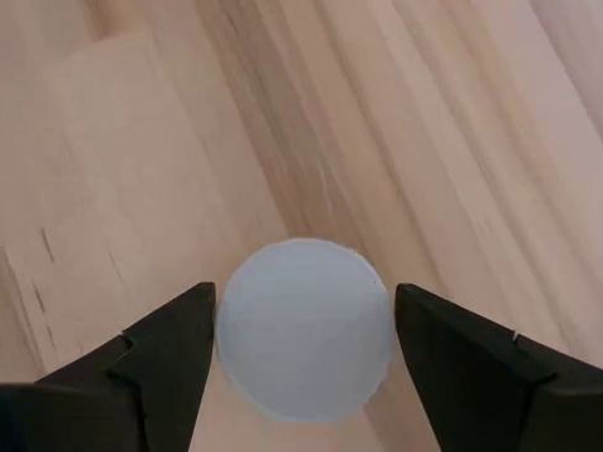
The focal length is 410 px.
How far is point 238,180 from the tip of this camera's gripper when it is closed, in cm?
7.5

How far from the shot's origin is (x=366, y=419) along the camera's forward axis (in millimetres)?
163

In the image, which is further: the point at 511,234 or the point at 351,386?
the point at 511,234

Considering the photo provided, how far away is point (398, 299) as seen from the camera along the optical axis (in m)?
0.106

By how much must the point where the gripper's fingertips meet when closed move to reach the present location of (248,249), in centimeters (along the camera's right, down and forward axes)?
(-2.5, -1.0, 5.5)

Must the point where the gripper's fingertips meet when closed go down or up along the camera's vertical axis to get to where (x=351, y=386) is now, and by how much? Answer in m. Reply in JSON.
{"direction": "down", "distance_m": 0.020}

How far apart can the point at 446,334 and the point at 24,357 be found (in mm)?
155

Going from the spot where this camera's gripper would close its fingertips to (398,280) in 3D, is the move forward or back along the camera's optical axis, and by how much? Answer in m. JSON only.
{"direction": "forward", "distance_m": 0.061}

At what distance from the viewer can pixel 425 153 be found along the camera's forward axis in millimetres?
177

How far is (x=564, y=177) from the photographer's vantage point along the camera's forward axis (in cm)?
18.4

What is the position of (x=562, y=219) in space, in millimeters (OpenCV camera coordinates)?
(112, -3, 182)

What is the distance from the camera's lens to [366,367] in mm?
102

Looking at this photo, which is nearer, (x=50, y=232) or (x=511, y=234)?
(x=50, y=232)

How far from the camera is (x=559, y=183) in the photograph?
18.3 cm

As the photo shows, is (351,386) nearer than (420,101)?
Yes

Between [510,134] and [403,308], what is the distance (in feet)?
0.395

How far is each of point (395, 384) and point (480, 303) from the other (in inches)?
1.93

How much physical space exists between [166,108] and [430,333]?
0.442ft

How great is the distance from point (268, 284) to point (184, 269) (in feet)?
0.235

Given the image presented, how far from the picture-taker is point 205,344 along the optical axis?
91 millimetres

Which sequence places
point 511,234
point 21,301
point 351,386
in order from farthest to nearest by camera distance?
1. point 511,234
2. point 21,301
3. point 351,386

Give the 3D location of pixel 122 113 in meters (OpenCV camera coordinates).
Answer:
(-0.074, -0.047, 0.164)

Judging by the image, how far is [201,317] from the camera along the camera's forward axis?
0.285 ft

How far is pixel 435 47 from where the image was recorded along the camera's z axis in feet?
0.600

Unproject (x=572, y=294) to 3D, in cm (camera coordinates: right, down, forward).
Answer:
(11.4, 2.9, 17.9)

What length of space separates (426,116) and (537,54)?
6.0cm

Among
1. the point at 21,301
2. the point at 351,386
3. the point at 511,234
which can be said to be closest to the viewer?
the point at 351,386
